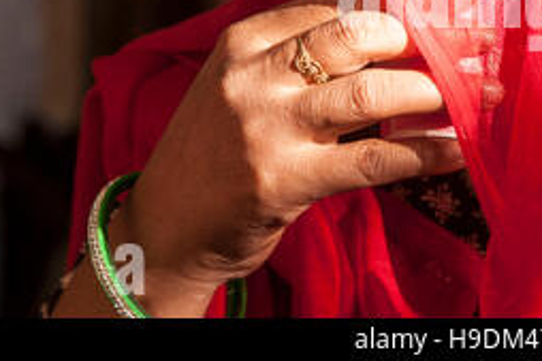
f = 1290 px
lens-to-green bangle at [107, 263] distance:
455 mm.
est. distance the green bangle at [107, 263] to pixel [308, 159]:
88 mm.
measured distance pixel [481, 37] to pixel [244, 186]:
94 mm.
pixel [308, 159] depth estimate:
428 mm.
